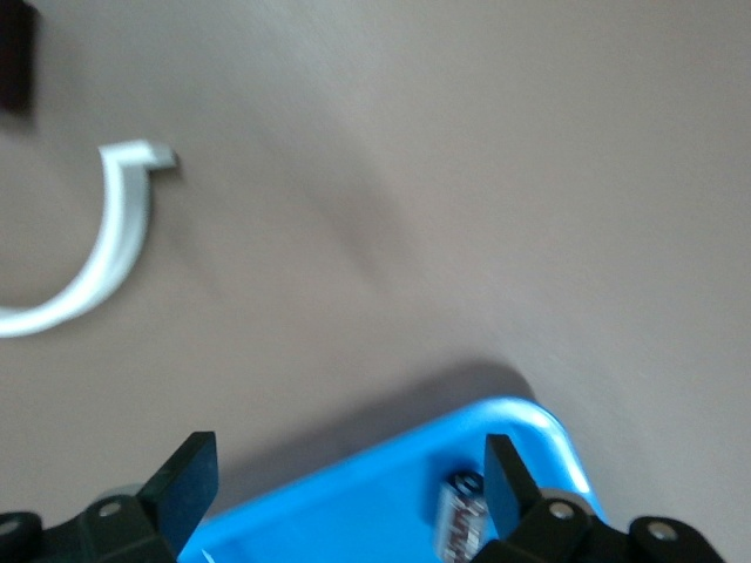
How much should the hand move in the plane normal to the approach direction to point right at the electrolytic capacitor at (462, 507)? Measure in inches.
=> 2.2 in right, 2.7 in down
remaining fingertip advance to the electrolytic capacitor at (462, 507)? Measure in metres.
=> 0.083 m
